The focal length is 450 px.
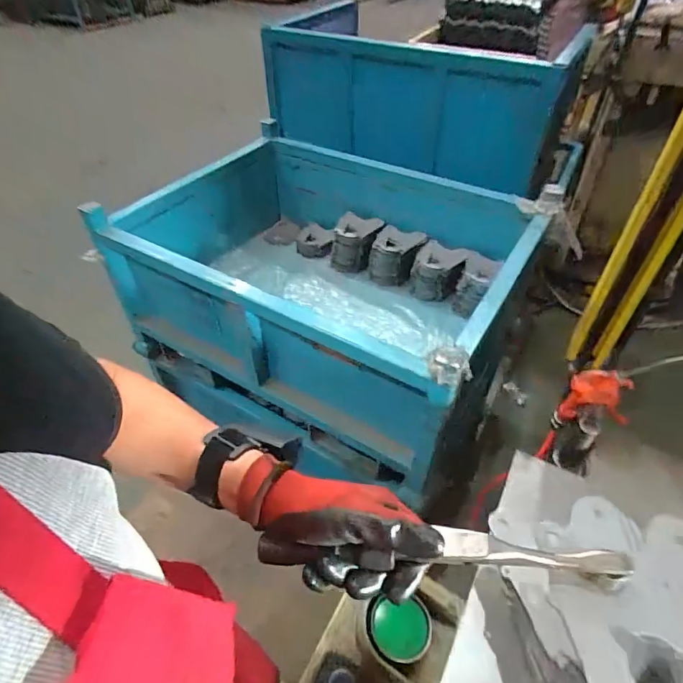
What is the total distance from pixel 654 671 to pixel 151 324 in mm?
1162

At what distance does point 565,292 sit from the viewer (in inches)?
73.86

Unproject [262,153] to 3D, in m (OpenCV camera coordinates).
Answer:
(-0.242, -0.572, 1.355)

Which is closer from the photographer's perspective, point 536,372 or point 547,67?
point 547,67

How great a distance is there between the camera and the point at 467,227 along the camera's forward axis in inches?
51.37

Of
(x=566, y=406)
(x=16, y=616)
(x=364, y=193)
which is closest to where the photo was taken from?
(x=16, y=616)

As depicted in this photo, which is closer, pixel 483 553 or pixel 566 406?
pixel 483 553

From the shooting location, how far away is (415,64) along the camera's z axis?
127.1cm

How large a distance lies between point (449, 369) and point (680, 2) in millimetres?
1605

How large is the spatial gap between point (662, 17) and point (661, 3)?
0.135 ft

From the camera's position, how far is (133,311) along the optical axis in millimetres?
1170

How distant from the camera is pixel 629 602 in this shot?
0.313 m

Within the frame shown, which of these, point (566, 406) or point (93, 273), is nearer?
point (566, 406)

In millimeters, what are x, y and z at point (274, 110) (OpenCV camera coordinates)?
(-252, -868, 1671)

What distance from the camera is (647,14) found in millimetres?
1466

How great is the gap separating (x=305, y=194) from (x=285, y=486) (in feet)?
4.163

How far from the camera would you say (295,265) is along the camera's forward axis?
4.746ft

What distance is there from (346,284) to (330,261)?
90mm

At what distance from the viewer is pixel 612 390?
1.875ft

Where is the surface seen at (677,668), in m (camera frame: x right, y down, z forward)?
(0.218, 0.212, 0.288)

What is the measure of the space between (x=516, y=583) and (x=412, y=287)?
1.000 meters

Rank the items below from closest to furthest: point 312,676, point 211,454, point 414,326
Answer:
point 211,454 → point 312,676 → point 414,326

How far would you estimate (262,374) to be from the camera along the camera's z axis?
1091 mm
